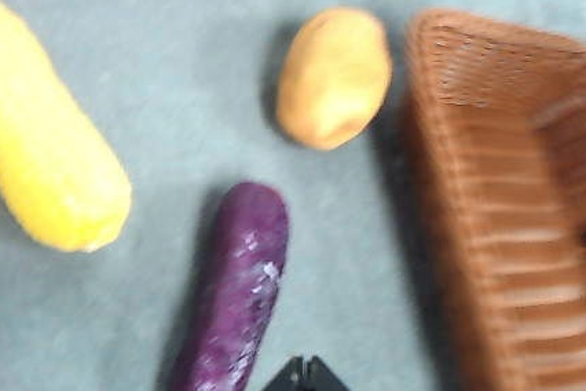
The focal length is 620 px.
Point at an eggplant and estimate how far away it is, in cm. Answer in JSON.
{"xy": [237, 292], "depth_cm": 27.9}
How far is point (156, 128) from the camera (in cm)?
32.6
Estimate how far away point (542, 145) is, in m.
0.47
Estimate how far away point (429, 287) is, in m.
0.39
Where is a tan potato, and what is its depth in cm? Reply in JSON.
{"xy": [336, 77], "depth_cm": 32.7}
